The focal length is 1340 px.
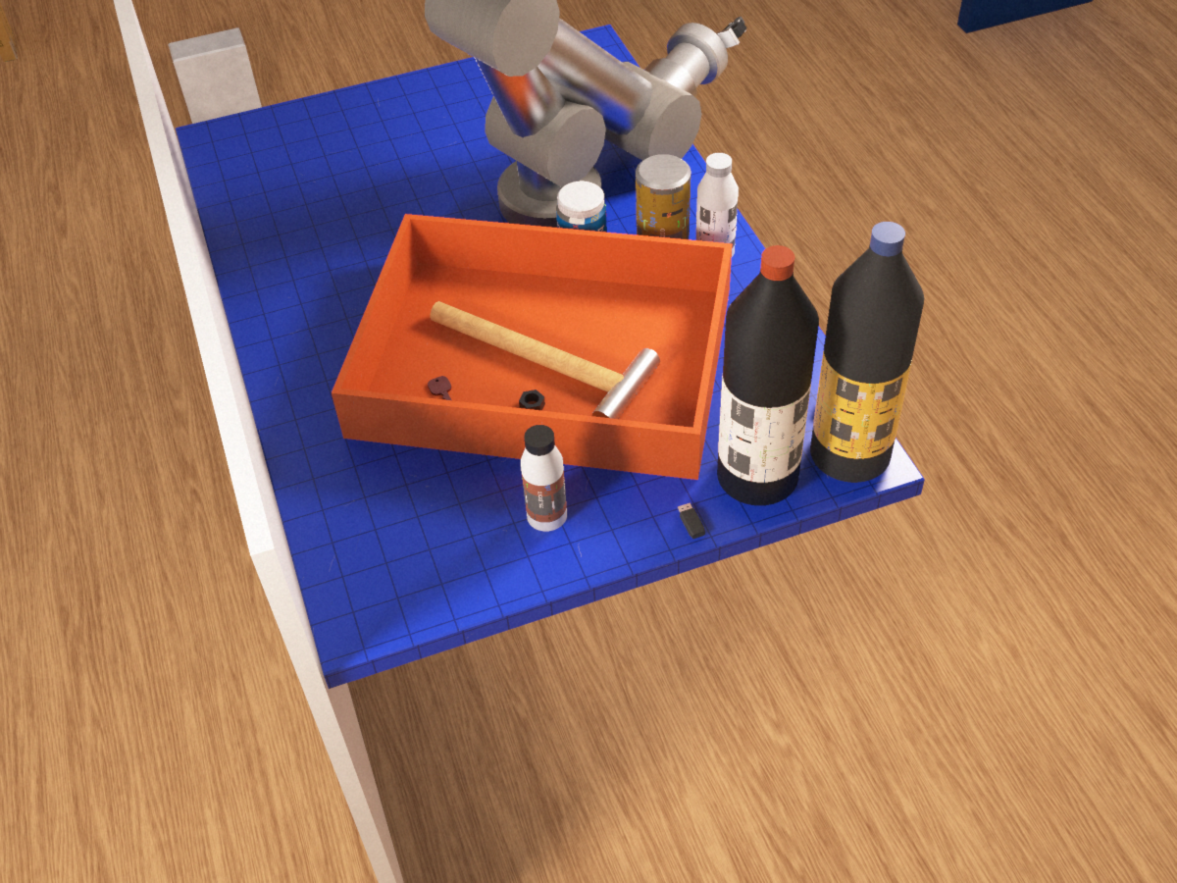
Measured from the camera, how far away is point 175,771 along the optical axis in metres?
2.137

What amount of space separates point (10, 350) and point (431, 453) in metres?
1.663

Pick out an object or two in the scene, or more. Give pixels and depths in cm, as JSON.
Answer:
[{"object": "plug", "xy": [691, 521], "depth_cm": 139.6}, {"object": "bottle", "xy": [543, 480], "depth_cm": 134.2}]

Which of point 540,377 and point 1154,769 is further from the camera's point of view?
point 1154,769

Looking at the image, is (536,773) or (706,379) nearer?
(706,379)

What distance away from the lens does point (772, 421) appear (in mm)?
1315

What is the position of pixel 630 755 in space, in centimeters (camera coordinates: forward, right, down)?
(212.5, 6.6, 49.9)

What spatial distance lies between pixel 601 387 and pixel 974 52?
2.248 meters

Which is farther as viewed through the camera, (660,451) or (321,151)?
(321,151)

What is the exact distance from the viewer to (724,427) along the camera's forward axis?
4.476ft

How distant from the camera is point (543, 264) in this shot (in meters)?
1.645

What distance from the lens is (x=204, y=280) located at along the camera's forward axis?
54.05 inches

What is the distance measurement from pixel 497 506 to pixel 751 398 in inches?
12.15

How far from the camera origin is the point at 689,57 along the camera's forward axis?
176.0cm

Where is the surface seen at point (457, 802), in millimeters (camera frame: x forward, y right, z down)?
(2085, -204, 562)

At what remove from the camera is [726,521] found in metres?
1.406

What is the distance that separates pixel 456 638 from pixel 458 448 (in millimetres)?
235

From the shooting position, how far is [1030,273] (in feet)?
9.229
